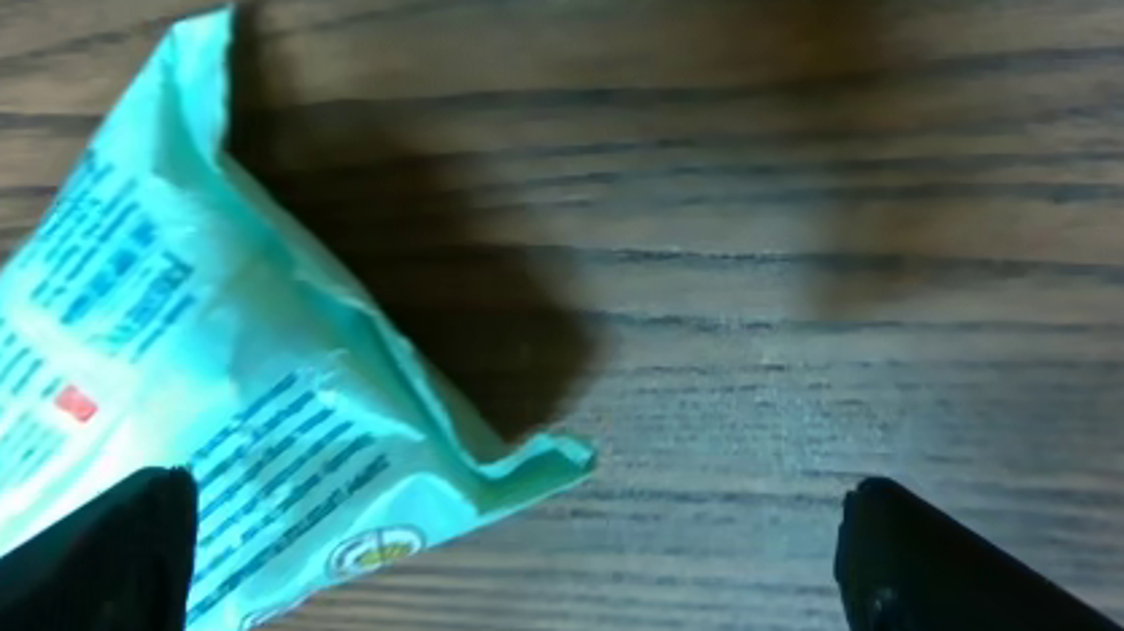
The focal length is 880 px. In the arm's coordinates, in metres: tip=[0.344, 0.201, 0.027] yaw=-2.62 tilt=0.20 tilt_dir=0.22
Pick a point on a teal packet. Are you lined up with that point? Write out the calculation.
Teal packet: at (173, 338)
Where the gripper would land: (568, 362)
Gap right in the image ≈ -0.048 m
Gap up in the image ≈ 0.008 m
Image right, in the arm's axes = (cos(yaw), sin(yaw)) = (cos(-2.62), sin(-2.62)) = (-0.867, -0.498)
Image up, in the arm's axes = (-sin(yaw), cos(yaw)) = (0.498, -0.867)
Move = gap right × image right + gap up × image up = -0.048 × (-0.867, -0.498) + 0.008 × (0.498, -0.867) = (0.046, 0.017) m
New position = tip + move = (0.344, 0.201) + (0.046, 0.017) = (0.390, 0.218) m
Length of the move = √(0.046² + 0.017²) = 0.049 m
Lined up (within 0.02 m)? 0.049 ≥ 0.02, so no
